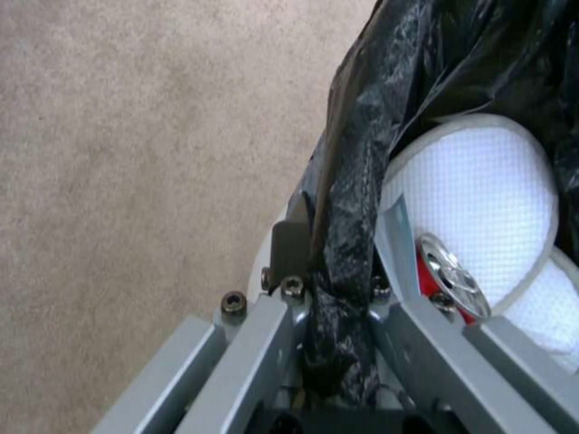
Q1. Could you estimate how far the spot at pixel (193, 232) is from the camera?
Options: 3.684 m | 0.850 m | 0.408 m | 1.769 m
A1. 0.408 m

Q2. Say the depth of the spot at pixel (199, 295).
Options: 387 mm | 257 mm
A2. 387 mm

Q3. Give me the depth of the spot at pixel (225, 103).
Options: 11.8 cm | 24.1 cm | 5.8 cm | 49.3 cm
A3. 49.3 cm

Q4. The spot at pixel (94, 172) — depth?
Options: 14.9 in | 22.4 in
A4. 14.9 in

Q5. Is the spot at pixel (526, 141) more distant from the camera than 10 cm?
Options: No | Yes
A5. Yes

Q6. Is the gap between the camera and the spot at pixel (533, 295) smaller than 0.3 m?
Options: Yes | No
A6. Yes

